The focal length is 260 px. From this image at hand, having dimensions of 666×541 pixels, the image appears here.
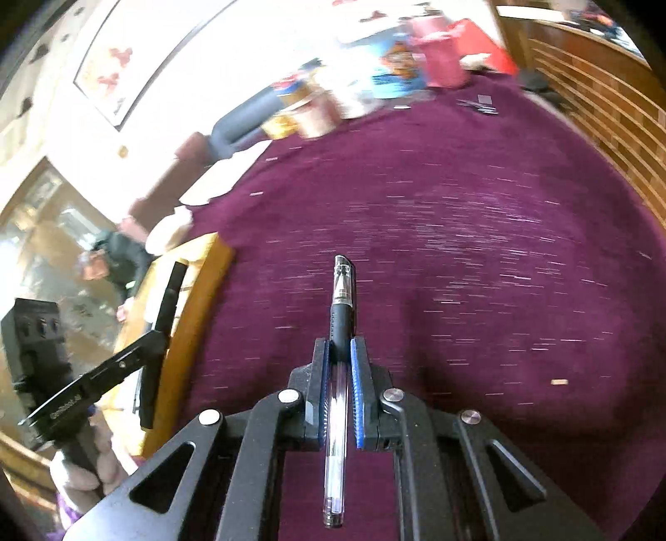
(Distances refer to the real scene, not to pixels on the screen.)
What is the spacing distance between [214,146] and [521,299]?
192.4 centimetres

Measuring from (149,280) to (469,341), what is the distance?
1.727 ft

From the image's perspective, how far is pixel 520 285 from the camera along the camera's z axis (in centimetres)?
13.9

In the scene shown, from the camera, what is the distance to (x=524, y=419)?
9.8cm

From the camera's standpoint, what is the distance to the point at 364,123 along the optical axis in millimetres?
374

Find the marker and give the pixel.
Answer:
(167, 304)

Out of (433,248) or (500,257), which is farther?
(433,248)

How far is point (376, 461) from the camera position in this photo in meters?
0.13

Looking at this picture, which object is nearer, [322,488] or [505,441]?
[505,441]

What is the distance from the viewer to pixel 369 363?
0.321ft

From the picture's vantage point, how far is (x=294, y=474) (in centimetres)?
14.4

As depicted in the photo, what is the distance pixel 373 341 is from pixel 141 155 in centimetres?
274.7

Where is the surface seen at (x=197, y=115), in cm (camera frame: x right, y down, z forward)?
(-106.8, -130.4, 147.2)

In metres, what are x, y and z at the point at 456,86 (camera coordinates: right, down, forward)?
(0.206, -0.332, 0.303)

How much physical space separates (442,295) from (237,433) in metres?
0.15

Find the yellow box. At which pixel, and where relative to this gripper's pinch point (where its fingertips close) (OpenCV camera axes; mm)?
(200, 300), offset (-170, -14, 161)

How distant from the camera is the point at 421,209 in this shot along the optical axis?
0.22 metres

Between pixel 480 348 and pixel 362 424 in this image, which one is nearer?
pixel 362 424

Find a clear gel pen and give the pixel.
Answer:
(341,291)

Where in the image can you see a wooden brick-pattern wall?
[604,104]

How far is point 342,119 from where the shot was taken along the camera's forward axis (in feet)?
1.35
